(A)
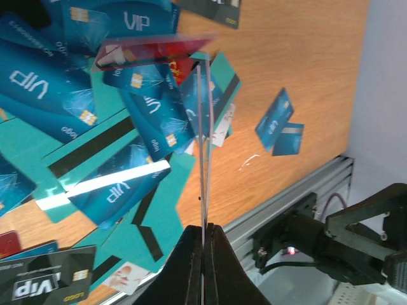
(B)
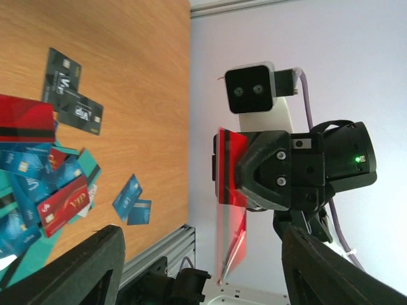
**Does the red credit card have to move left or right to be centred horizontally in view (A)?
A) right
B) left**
A

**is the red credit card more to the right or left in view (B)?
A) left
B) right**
A

